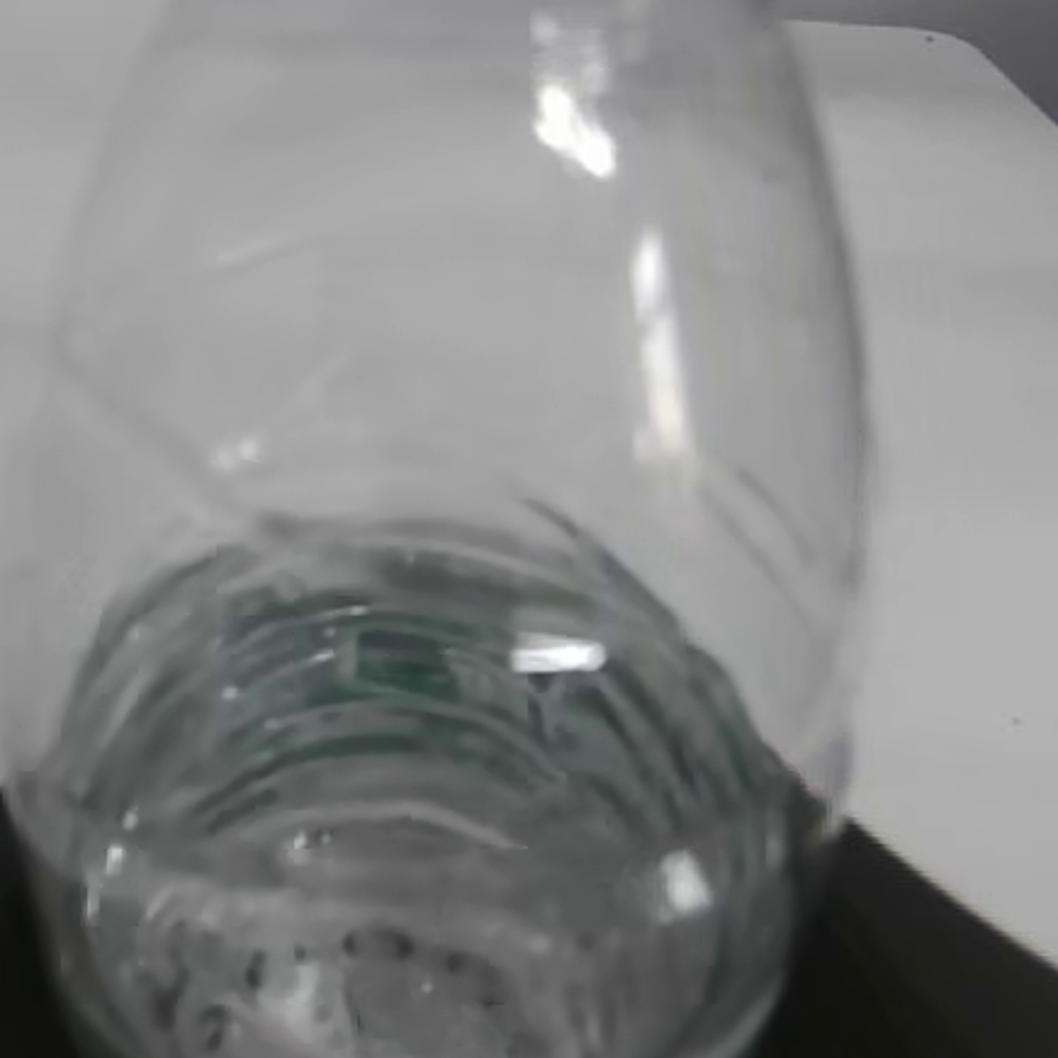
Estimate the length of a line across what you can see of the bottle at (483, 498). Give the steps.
Actual span ≈ 20.8 cm
Edges: (15, 498), (864, 498)
Apparent span = 864 − 15 = 849 px
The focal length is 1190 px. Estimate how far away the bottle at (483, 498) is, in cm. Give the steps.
Depth = focal length × actual span / apparent span = 1190 × 20.8 / 849 = 29.2 cm
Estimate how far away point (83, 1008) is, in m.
0.104
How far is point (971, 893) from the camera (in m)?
0.196
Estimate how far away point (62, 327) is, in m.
0.346
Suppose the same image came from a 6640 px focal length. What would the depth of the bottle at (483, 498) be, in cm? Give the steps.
Depth = focal length × actual span / apparent span = 6640 × 20.8 / 849 = 162.7 cm
